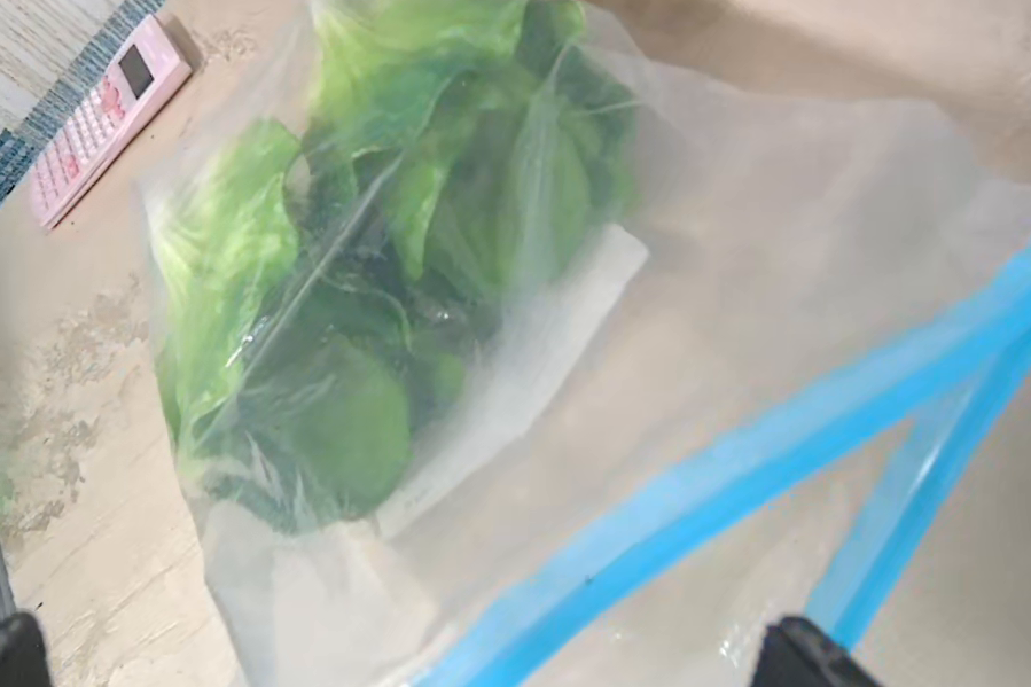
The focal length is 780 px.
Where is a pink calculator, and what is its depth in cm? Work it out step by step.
Pixel: (148, 70)
Endpoints: (31, 199), (171, 42)
Size in pixels = sqrt((171 - 31)^2 + (199 - 42)^2) = 210 px
Actual size: about 15.2 cm
Depth = focal length * actual size / size in pixels = 780 * 15.2 / 210 = 56.5 cm
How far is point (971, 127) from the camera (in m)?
0.26
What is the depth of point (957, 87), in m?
0.27
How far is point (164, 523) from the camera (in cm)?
37.3
